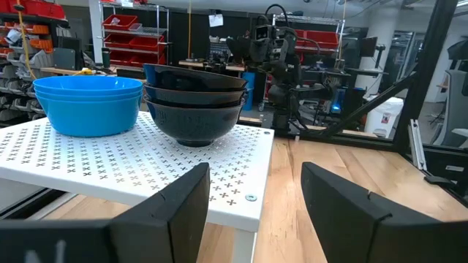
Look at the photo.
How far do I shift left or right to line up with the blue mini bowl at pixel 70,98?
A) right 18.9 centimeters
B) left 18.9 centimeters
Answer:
B
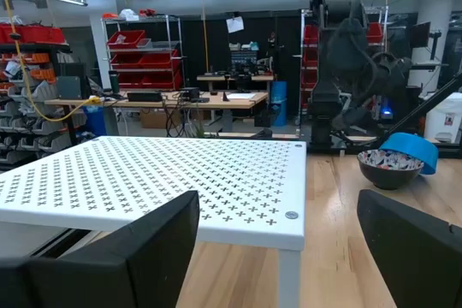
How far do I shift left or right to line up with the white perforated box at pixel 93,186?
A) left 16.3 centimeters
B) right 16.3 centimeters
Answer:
A
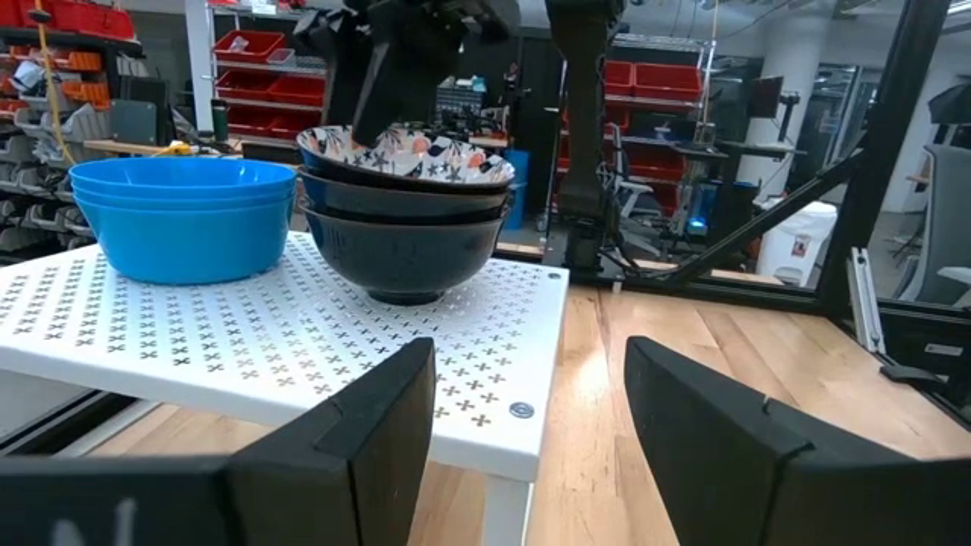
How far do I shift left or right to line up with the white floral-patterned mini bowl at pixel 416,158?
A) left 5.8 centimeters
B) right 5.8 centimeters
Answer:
A
